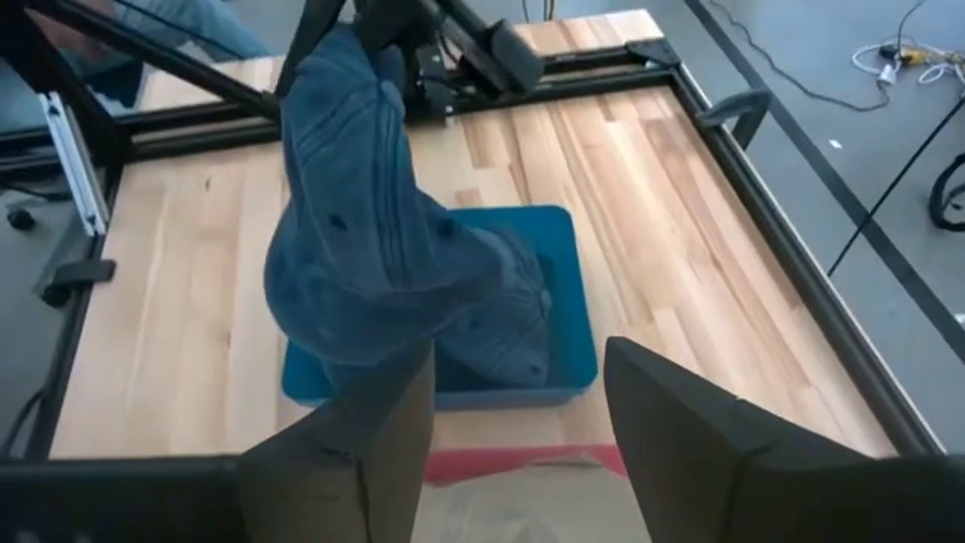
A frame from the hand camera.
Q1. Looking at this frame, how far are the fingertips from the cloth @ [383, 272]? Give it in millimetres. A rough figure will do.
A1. The cloth @ [383, 272] is 152 millimetres away.

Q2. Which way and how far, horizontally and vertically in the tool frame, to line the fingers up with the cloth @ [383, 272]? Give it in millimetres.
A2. The gripper should go 58 millimetres left and 30 millimetres down.

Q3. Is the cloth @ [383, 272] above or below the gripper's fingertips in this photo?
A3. In the photo, the cloth @ [383, 272] is above the gripper's fingertips.

